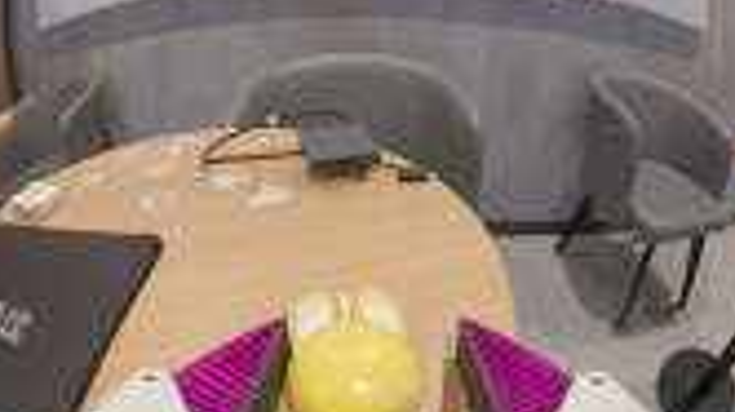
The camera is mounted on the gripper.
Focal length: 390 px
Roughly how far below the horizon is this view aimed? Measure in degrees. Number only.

31

